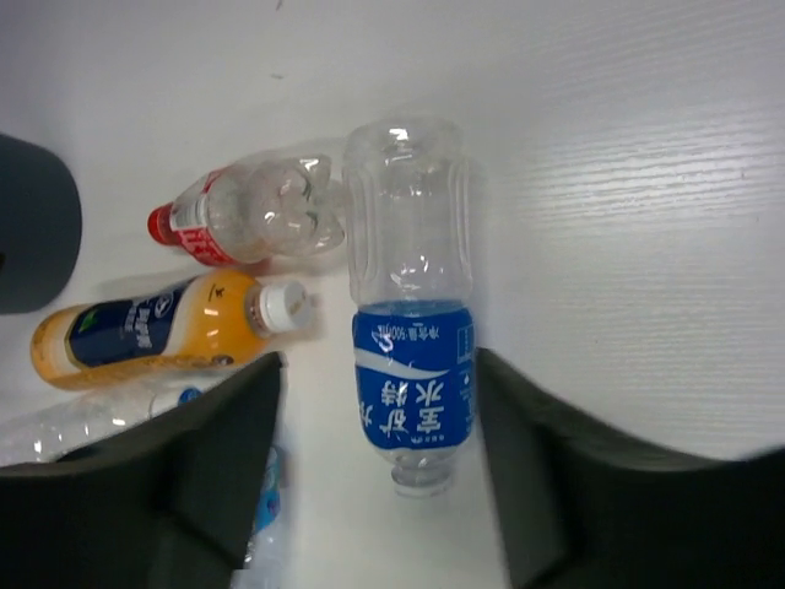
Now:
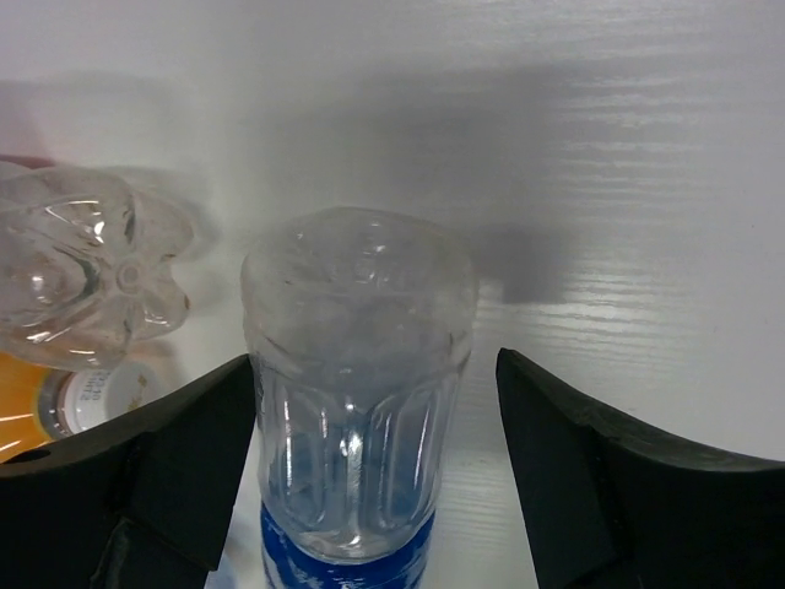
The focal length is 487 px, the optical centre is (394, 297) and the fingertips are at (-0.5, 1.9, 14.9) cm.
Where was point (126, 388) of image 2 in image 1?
[294, 295]
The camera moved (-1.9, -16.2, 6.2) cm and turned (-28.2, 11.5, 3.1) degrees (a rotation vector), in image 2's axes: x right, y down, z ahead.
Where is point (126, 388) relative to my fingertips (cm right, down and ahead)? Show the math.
Match in image 1: (294, 295)
Lens distortion: small
Corrected for the turn = (294, 295) rotated by (28.2, -11.5, -3.1) degrees = (154, 33)
Shift in y = 33 - 388 = -355 px
Pixels from centre = 33 - 297 = -264 px
Depth = (focal length * move down - pixels from centre * move ahead) / shift = (487 * (-16.2) - (-264) * 6.2) / (-355) = (-7889.4 - (-1636.8)) / (-355) = -6252.6 / (-355) = 17.6 cm
Right of the camera = (x - centre x) * depth / focal length = (126 - 394) * 17.6 / 487 = -9.7 cm
Down from the camera = (y - centre y) * depth / focal length = (388 - 297) * 17.6 / 487 = 3.3 cm
Offset = (right, down, depth) - fingertips = (-9.7, 3.3, 17.6) - (-0.5, 1.9, 14.9) = (-9.2, 1.4, 2.7) cm
Is that point where the fingertips would close? no
